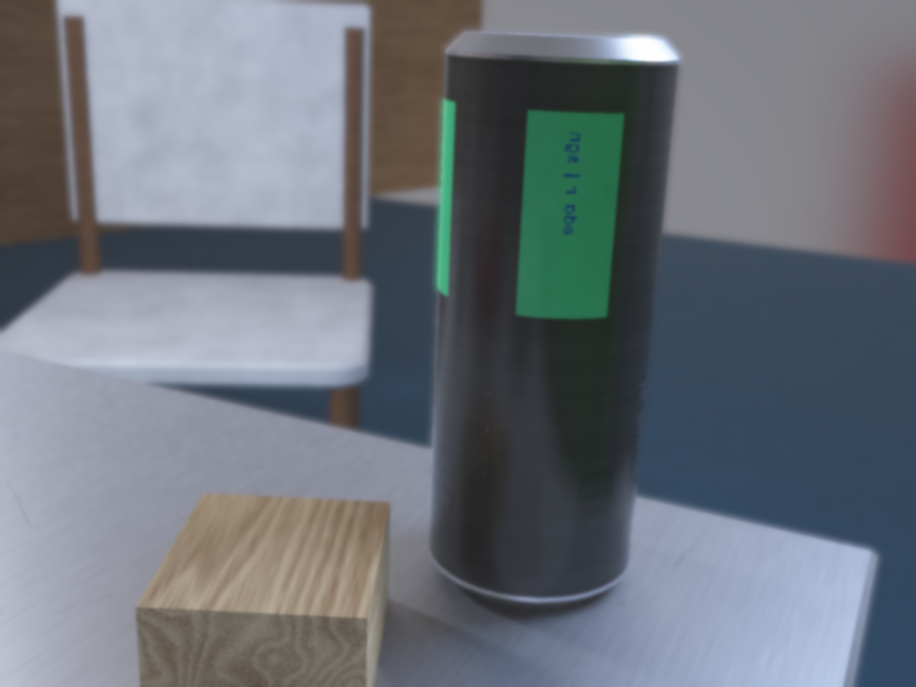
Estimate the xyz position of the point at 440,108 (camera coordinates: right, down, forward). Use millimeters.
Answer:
(-91, -1198, 5275)

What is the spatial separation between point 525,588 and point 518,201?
3.65 inches

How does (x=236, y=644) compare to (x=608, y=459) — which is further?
(x=608, y=459)

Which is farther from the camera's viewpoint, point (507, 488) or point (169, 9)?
point (169, 9)

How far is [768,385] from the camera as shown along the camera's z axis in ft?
8.447

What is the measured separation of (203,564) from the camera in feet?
0.709

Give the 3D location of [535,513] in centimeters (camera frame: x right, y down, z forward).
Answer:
(1.8, 4.0, 24.2)

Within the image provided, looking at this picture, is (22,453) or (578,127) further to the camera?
(22,453)

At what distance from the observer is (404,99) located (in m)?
5.073

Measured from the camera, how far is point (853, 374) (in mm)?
2689

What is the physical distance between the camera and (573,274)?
225mm

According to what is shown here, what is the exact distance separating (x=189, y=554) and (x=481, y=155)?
10.5 cm

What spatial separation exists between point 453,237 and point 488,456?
0.051 m

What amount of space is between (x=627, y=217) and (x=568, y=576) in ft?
0.285

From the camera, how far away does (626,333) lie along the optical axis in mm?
235

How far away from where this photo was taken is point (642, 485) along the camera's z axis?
1.986m

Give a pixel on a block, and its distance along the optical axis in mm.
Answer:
(269,595), 206 mm

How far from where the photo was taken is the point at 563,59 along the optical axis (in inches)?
8.33
